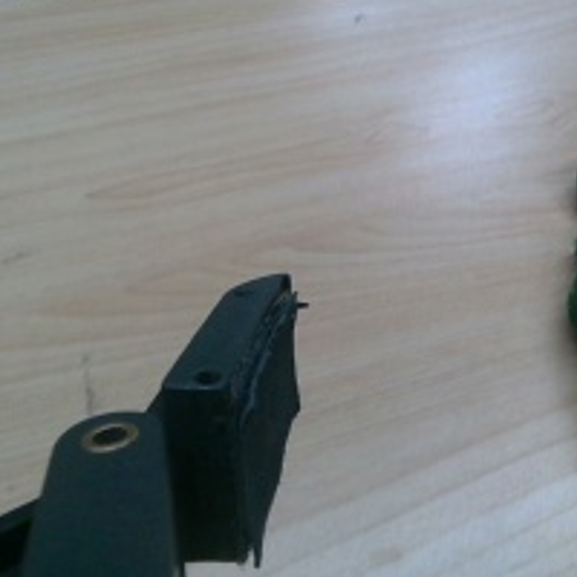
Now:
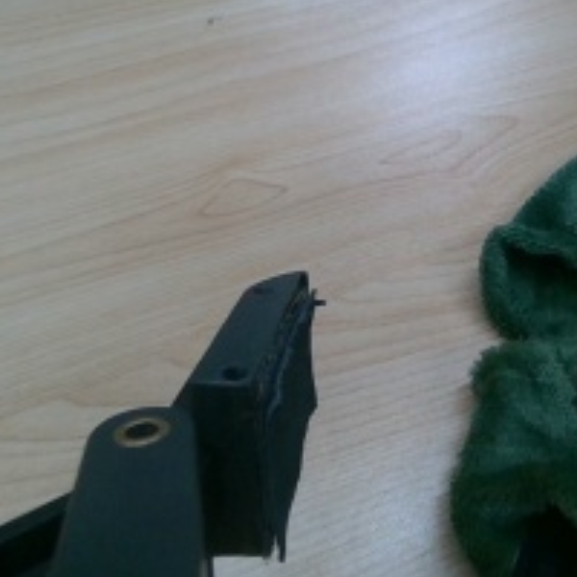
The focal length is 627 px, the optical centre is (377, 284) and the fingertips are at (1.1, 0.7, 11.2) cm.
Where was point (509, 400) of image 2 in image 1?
out of view
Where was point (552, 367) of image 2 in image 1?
out of view
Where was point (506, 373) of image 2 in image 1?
out of view
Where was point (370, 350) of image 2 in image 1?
[496, 231]
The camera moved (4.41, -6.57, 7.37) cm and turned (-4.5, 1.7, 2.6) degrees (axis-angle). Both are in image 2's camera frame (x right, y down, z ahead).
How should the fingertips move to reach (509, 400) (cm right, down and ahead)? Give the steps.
Match in image 1: out of view, so can't triangulate
Estimated depth ≈ 16.1 cm
Right of the camera = (x - centre x) * depth / focal length = (509 - 377) * 16.1 / 627 = 3.4 cm
Down from the camera = (y - centre y) * depth / focal length = (400 - 284) * 16.1 / 627 = 3.0 cm
From the fingertips = (right, down, depth) - fingertips = (3.4, 3.0, 16.1) - (1.1, 0.7, 11.2) = (2.3, 2.3, 4.9) cm
Between the fingers? no
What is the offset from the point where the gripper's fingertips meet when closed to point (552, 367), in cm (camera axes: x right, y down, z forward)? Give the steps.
Match in image 1: out of view, so can't triangulate
Estimated depth ≈ 16.5 cm
Right of the camera = (x - centre x) * depth / focal length = (552 - 377) * 16.5 / 627 = 4.6 cm
Down from the camera = (y - centre y) * depth / focal length = (367 - 284) * 16.5 / 627 = 2.2 cm
From the fingertips = (right, down, depth) - fingertips = (4.6, 2.2, 16.5) - (1.1, 0.7, 11.2) = (3.5, 1.5, 5.3) cm
Between the fingers? no
